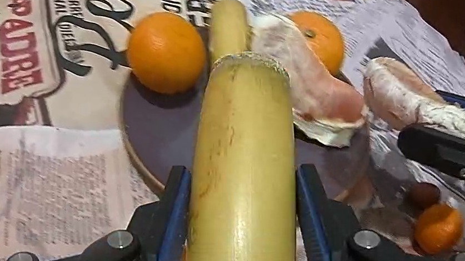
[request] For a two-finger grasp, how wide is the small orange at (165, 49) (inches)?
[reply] 2.4
